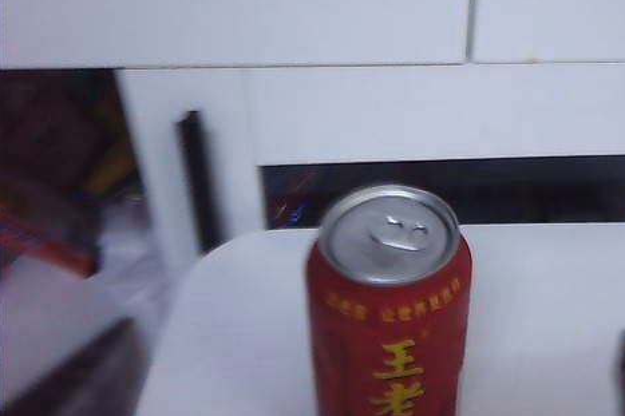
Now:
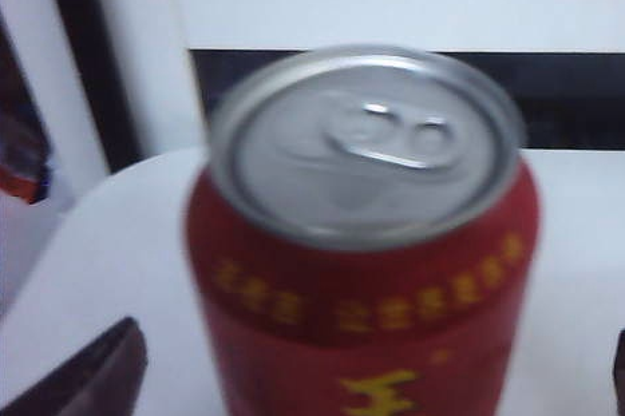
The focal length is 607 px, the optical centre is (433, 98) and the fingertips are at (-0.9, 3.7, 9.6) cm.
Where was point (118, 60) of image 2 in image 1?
[211, 174]
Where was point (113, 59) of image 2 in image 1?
[209, 174]
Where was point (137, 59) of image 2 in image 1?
[223, 173]
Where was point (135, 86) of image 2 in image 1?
[221, 189]
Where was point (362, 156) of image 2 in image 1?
[387, 245]
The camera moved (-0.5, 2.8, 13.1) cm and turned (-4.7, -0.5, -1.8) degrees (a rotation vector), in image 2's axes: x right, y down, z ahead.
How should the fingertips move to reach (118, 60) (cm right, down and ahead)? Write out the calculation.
Same point in image 1: (211, 174)
Lens distortion: small
With the camera's turn undone = (211, 174) rotated by (4.7, 0.5, 1.8) degrees = (217, 117)
Parallax in x = 217 - 118 = 99 px
Pixels from centre = 217 - 433 = -216 px
Depth = (focal length * move right - pixels from centre * move ahead) / parallax = (607 * (-0.5) - (-216) * 13.1) / 99 = (-303.5 - (-2829.6)) / 99 = 2526.1 / 99 = 25.5 cm
Right of the camera = (x - centre x) * depth / focal length = (118 - 433) * 25.5 / 607 = -13.2 cm
Down from the camera = (y - centre y) * depth / focal length = (60 - 98) * 25.5 / 607 = -1.6 cm
From the fingertips = (right, down, depth) - fingertips = (-13.2, -1.6, 25.5) - (-0.9, 3.7, 9.6) = (-12.3, -5.3, 15.9) cm
Between the fingers? no
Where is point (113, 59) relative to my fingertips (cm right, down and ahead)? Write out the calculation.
Same point in image 1: (209, 174)
Lens distortion: small
With the camera's turn undone = (209, 174) rotated by (4.7, 0.5, 1.8) degrees = (215, 117)
Parallax in x = 215 - 113 = 102 px
Pixels from centre = 215 - 433 = -218 px
Depth = (focal length * move right - pixels from centre * move ahead) / parallax = (607 * (-0.5) - (-218) * 13.1) / 102 = (-303.5 - (-2855.8)) / 102 = 2552.3 / 102 = 25.0 cm
Right of the camera = (x - centre x) * depth / focal length = (113 - 433) * 25.0 / 607 = -13.2 cm
Down from the camera = (y - centre y) * depth / focal length = (59 - 98) * 25.0 / 607 = -1.6 cm
From the fingertips = (right, down, depth) - fingertips = (-13.2, -1.6, 25.0) - (-0.9, 3.7, 9.6) = (-12.3, -5.3, 15.4) cm
Between the fingers? no
